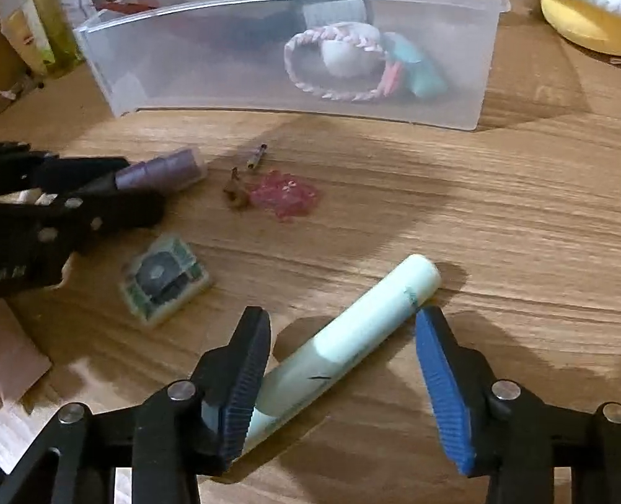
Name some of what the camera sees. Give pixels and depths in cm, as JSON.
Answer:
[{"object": "mint-green tube", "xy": [347, 339], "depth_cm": 11.4}]

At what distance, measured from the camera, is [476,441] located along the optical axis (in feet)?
0.21

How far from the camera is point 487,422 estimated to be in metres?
0.07

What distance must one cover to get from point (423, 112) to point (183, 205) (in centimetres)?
13.1

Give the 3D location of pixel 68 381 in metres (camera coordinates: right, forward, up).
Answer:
(-0.105, 0.134, -0.057)

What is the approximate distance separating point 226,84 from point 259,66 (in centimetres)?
2.9

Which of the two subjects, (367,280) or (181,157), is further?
(181,157)

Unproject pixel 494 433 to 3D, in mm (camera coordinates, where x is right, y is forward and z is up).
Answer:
(36, 64, -37)

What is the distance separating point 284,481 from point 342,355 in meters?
0.05

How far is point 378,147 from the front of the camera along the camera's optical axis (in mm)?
185

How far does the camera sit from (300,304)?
0.463ft

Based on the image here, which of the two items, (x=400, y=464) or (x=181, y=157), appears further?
(x=181, y=157)

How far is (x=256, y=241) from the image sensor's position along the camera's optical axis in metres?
0.16

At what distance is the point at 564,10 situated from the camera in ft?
0.63

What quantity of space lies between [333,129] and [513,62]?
0.15 meters

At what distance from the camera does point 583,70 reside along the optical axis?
0.678ft

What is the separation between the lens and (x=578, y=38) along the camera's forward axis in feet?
0.67

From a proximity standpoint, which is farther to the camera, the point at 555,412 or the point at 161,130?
the point at 161,130
